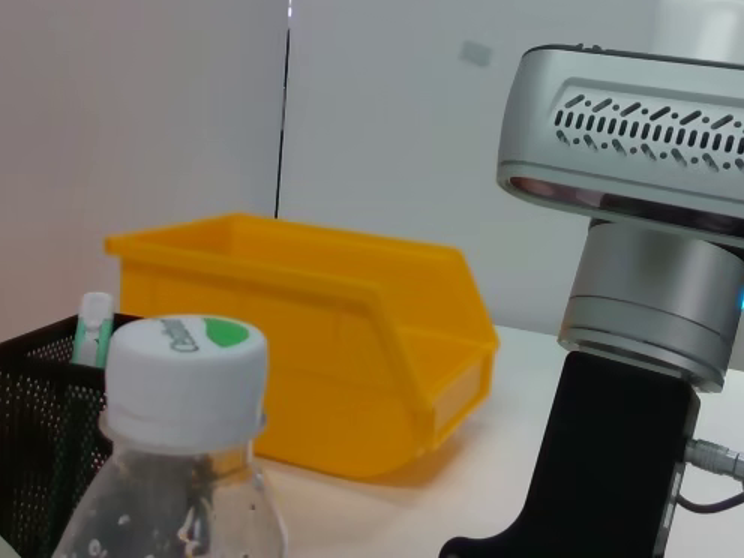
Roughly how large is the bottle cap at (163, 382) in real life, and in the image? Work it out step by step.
Physical size ≈ 3.1 cm
Edge pixels: (106, 379), (263, 388)
Apparent size = √((263 - 106)² + (388 - 379)²) = 157 px
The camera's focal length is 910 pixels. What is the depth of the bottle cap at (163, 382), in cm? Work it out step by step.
Depth = focal length × physical size / apparent size = 910 × 3.1 / 157 = 18.0 cm
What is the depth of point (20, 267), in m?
0.632
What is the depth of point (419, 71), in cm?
92.1
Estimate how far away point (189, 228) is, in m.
0.626
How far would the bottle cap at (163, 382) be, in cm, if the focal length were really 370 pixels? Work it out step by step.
Depth = focal length × physical size / apparent size = 370 × 3.1 / 157 = 7.3 cm
